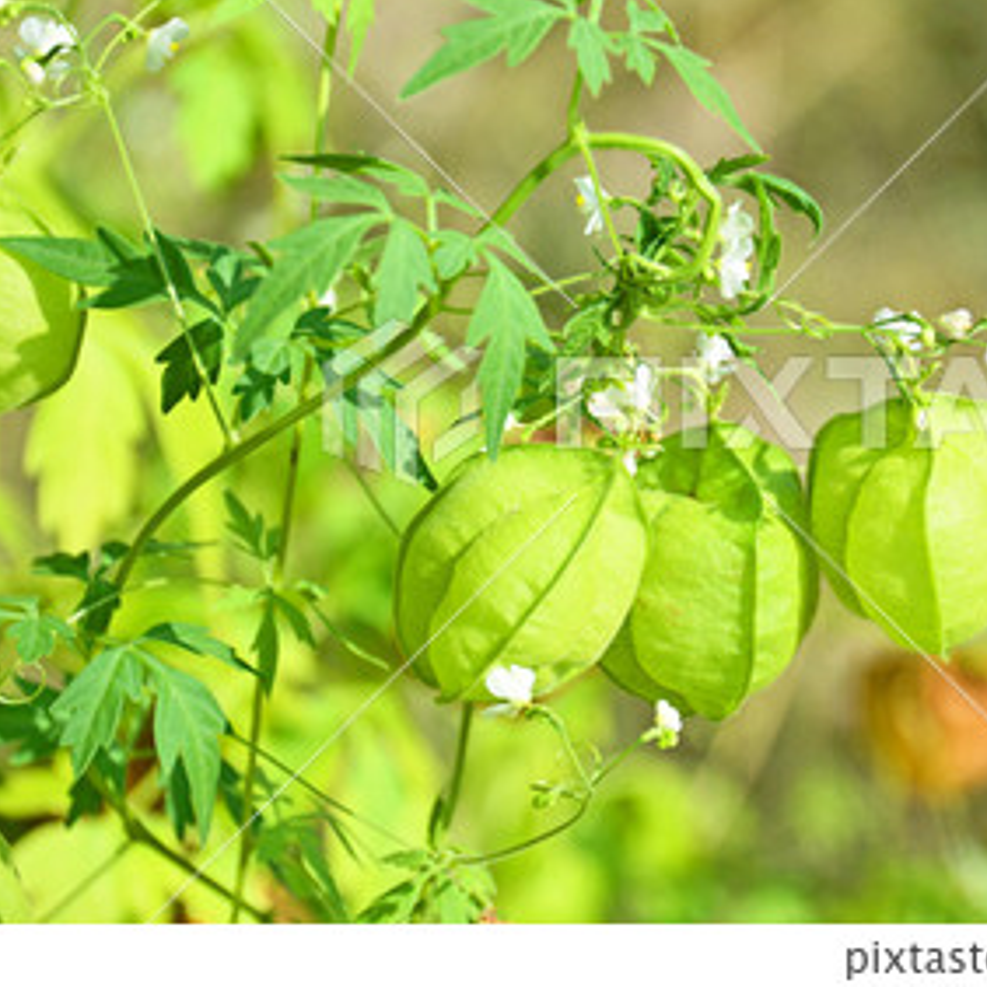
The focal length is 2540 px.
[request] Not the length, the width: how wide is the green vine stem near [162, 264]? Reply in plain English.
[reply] Measured across, the green vine stem near [162, 264] comes to 1 millimetre.
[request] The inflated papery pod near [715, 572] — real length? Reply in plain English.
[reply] The longest measurement of the inflated papery pod near [715, 572] is around 33 millimetres.
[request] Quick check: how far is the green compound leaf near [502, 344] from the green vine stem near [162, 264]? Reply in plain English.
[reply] The Euclidean distance from the green compound leaf near [502, 344] to the green vine stem near [162, 264] measures 42 millimetres.
